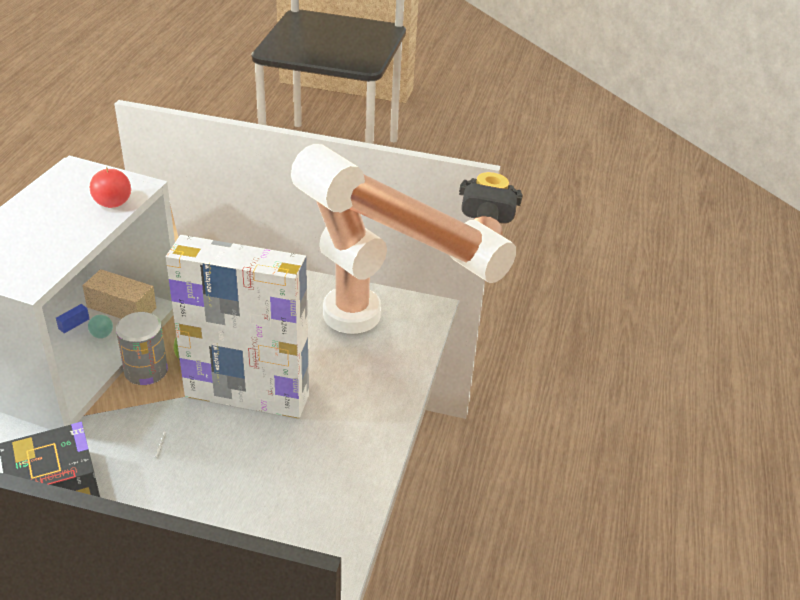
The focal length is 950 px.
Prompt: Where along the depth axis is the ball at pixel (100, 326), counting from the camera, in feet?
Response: Its depth is about 5.5 feet.

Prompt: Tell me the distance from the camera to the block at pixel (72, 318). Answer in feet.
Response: Maybe 5.6 feet.

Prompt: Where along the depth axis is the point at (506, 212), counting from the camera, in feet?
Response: I'd say 6.0 feet.

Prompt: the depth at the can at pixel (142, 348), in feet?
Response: About 5.2 feet from the camera.

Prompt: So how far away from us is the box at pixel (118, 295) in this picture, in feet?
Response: Depth: 5.6 feet.

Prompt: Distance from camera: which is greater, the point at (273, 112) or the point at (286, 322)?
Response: The point at (273, 112).

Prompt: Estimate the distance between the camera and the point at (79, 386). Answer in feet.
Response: Around 5.3 feet.

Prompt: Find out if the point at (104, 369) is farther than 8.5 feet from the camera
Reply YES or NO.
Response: NO.

